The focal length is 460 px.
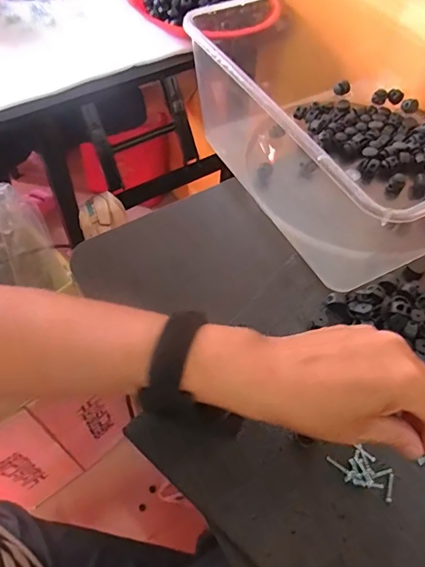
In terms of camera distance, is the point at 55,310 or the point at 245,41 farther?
the point at 245,41

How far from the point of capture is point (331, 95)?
594 mm

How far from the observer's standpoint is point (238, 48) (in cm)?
68.8

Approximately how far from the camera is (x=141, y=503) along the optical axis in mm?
997

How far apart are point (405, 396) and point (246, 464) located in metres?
0.124

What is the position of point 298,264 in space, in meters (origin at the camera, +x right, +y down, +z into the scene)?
(0.081, -0.018, 0.441)

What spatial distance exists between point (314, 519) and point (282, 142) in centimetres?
41.7

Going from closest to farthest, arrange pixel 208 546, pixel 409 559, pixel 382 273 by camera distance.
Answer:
pixel 409 559
pixel 382 273
pixel 208 546

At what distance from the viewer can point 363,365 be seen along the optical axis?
267 mm

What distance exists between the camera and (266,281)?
1.400 ft

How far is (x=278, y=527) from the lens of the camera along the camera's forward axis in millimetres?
315

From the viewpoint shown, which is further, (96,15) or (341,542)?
(96,15)

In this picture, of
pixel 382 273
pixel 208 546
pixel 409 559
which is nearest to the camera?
pixel 409 559

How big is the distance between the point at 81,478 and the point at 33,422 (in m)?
0.375

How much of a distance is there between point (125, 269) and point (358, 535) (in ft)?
0.970

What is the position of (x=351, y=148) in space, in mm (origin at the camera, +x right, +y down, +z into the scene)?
(162, -159, 543)

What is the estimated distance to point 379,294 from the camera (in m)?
0.419

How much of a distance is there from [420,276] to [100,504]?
2.813 ft

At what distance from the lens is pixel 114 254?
0.461 meters

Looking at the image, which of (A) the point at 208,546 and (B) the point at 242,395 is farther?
(A) the point at 208,546

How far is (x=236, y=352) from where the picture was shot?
0.883 ft

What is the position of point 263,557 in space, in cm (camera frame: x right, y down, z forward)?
(3.4, 18.4, 31.1)

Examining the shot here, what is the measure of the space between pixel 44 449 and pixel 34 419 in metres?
0.147
